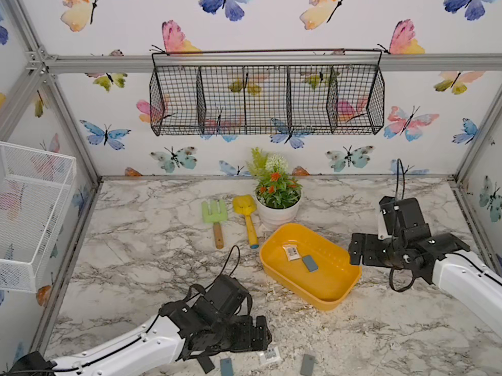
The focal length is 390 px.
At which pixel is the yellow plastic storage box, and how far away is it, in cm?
(338, 272), 100.2 cm
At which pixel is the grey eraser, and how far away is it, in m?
(306, 369), 0.861 m
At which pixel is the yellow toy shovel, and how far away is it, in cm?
(246, 205), 113.5 cm
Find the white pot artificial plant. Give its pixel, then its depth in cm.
(278, 205), 101.4 cm
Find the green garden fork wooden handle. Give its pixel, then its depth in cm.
(215, 213), 114.6 cm
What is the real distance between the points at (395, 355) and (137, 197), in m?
0.841
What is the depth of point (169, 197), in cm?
119.8
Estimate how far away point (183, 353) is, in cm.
59.1
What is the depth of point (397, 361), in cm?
87.1
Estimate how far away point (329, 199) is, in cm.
118.5
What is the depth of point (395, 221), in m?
0.688
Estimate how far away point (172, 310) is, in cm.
60.9
